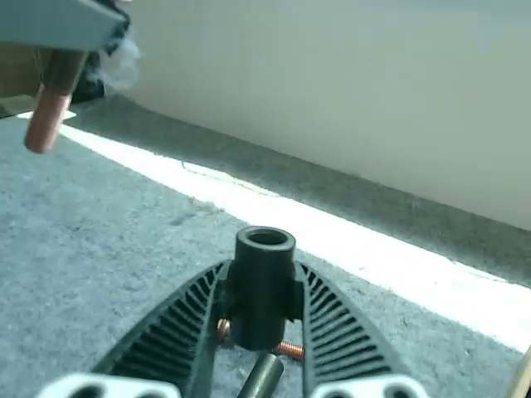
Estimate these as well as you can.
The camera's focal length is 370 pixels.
The upright black sleeve — real length in mm? Roughly is fine. Write numbers in words.
=> Thirty-eight millimetres
How wide is the upright black sleeve, for grasping purposes in mm? Roughly is fine. Write numbers in words.
=> Twenty millimetres
